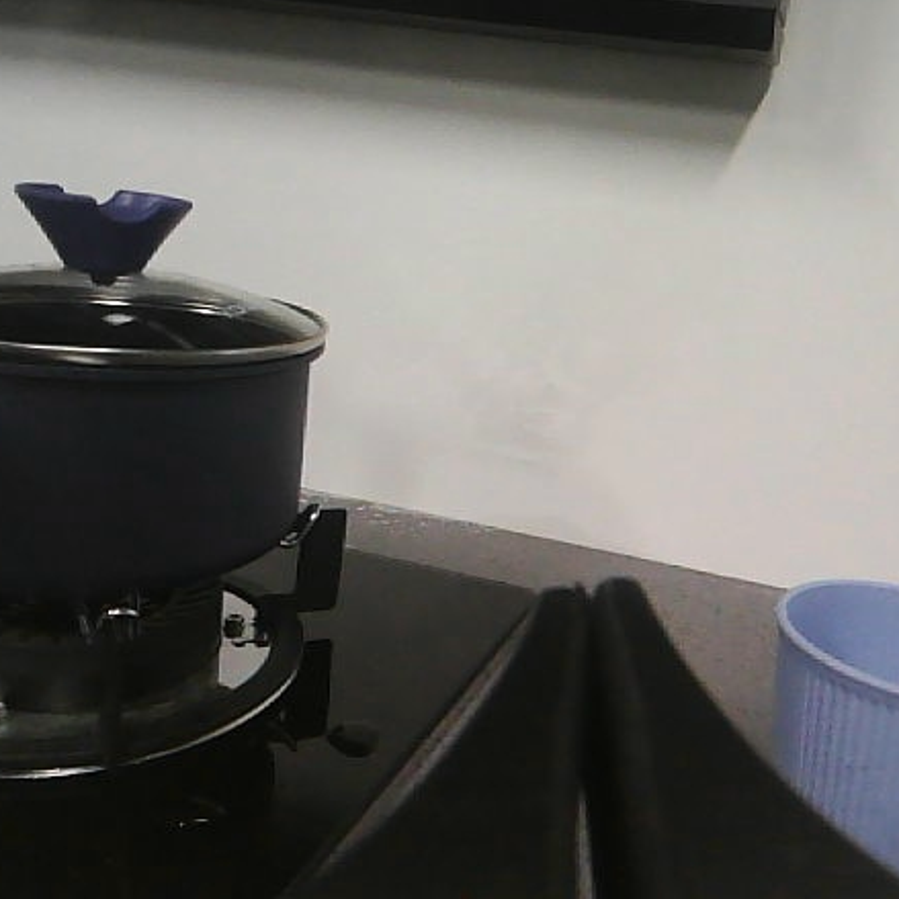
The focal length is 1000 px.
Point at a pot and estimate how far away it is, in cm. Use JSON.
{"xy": [121, 406], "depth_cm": 33.0}
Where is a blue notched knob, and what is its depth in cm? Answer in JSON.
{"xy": [107, 242], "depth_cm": 38.4}
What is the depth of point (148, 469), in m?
0.340
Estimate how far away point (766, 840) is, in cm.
6.2
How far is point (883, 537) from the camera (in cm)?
61.1
